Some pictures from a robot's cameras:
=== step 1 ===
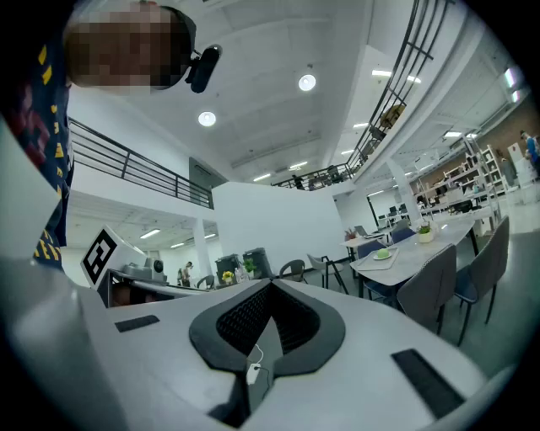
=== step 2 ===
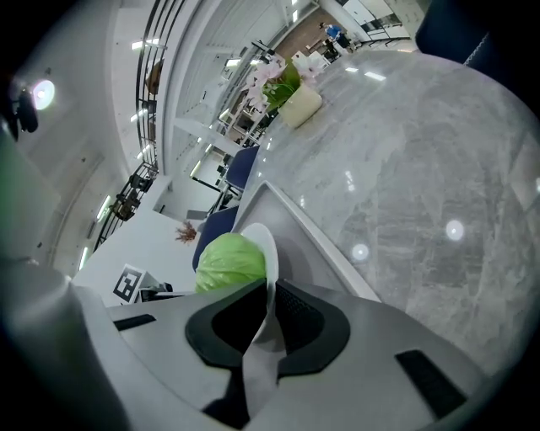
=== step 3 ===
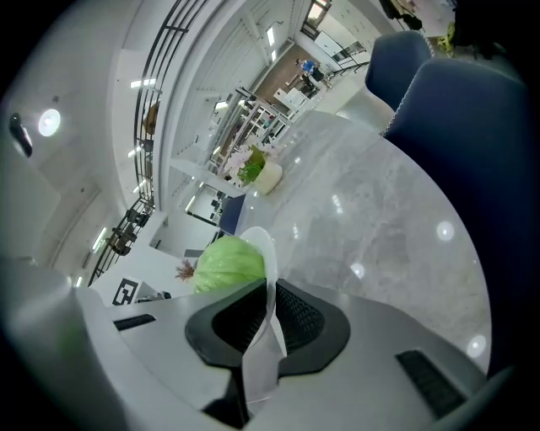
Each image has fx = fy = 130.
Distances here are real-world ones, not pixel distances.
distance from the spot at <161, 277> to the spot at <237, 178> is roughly 10.0 feet
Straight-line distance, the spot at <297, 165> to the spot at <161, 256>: 10.8 feet.
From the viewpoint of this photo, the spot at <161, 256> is 7.5 feet away.
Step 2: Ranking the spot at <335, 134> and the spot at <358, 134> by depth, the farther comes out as the spot at <335, 134>.
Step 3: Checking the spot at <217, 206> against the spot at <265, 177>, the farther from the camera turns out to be the spot at <217, 206>.
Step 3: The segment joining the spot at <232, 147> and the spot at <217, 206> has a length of 15.6 feet.
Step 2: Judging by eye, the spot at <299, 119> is 1.0 feet from the camera.
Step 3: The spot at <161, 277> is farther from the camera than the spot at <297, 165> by 5.5 feet.
